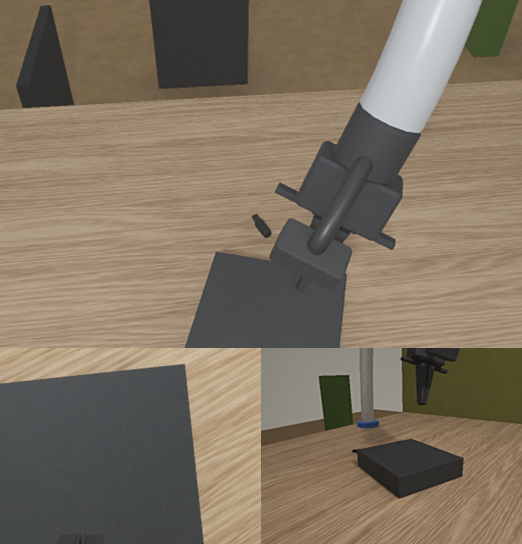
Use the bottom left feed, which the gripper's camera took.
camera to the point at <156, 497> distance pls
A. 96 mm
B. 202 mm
B

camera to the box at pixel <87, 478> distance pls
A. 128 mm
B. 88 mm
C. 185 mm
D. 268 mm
C

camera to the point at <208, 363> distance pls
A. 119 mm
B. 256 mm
B

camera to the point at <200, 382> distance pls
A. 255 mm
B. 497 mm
A

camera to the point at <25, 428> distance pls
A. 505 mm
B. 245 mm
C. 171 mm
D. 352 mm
C

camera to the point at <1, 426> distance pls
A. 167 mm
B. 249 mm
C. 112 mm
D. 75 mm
A

